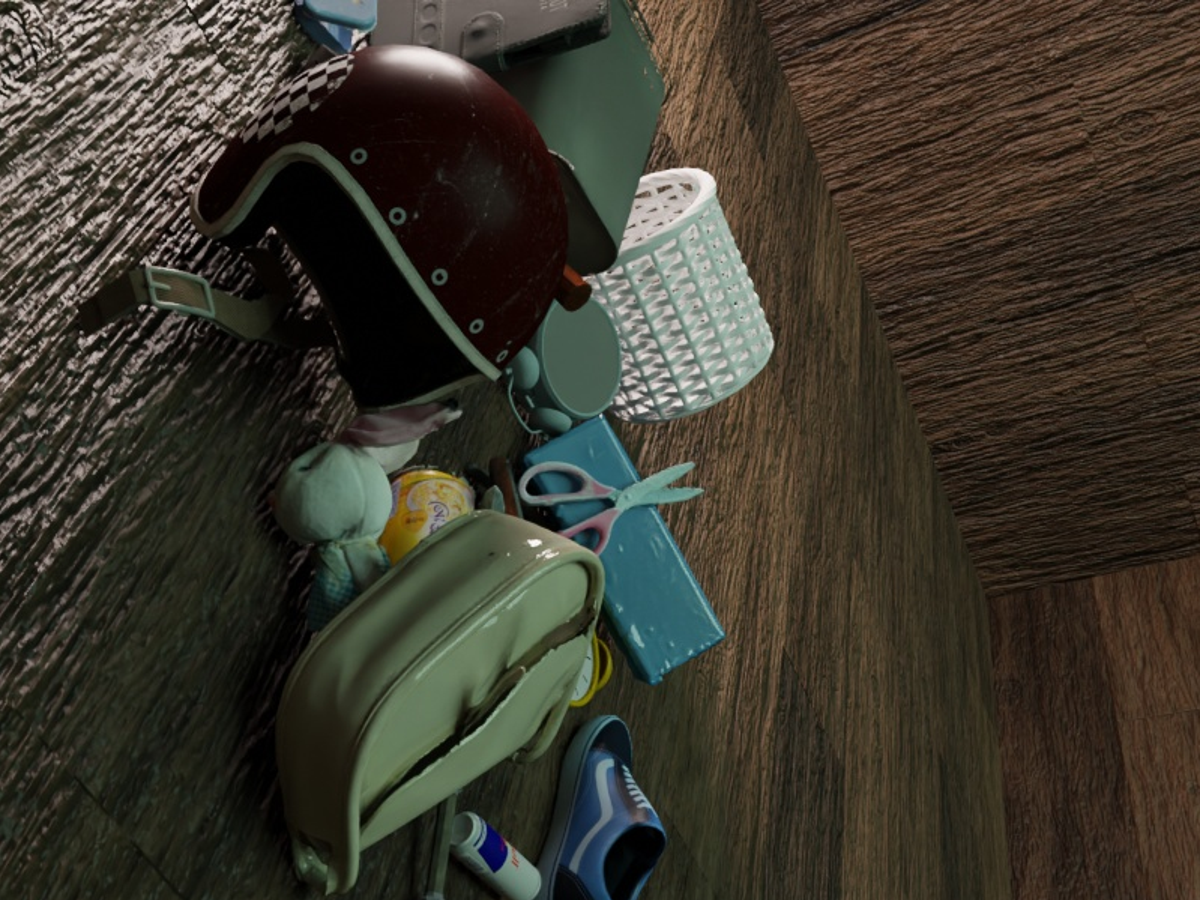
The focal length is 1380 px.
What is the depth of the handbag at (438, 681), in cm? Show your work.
Opposite edges: (281, 806), (597, 556)
True span ≈ 24.3 cm
Span in the image = √((597 - 281)² + (806 - 556)²) = 403 px
Distance from the camera = focal length × true span / span in the image = 1380 × 24.3 / 403 = 83.2 cm
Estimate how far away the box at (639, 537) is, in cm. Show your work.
Opposite edges: (574, 428), (712, 647)
True span ≈ 23.7 cm
Span in the image = √((712 - 574)² + (647 - 428)²) = 259 px
Distance from the camera = focal length × true span / span in the image = 1380 × 23.7 / 259 = 126.3 cm
